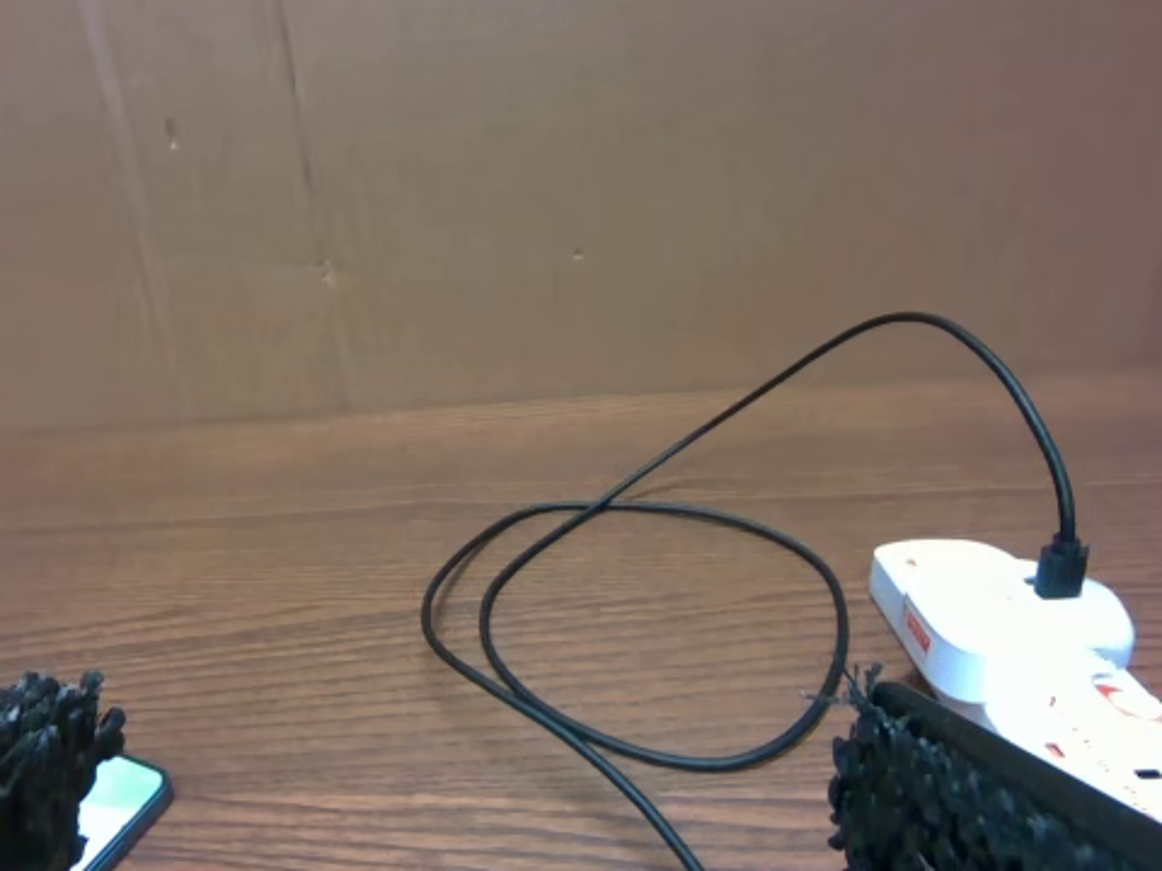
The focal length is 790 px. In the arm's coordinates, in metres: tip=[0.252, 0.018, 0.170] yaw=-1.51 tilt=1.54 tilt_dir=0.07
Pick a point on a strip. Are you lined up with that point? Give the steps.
Strip: at (1005, 635)
Where the gripper would land if lowered vertically: below the picture
Gap right in the picture ~ 0.172 m
Gap up in the picture ~ 0.147 m
Picture right, in the arm's axes = (cos(yaw), sin(yaw)) = (cos(-1.51), sin(-1.51)) = (0.061, -0.998)
Picture up, in the arm's axes = (-sin(yaw), cos(yaw)) = (0.998, 0.061)
Move = gap right * picture right + gap up * picture up = 0.172 * (0.061, -0.998) + 0.147 * (0.998, 0.061) = (0.157, -0.163) m
Goal = tip + move = (0.252, 0.018) + (0.157, -0.163) = (0.409, -0.145) m
Distance to move = sqrt(0.157**2 + (-0.163)**2) = 0.226 m
Lined up (within 0.02 m)? 0.226 >= 0.02, so no
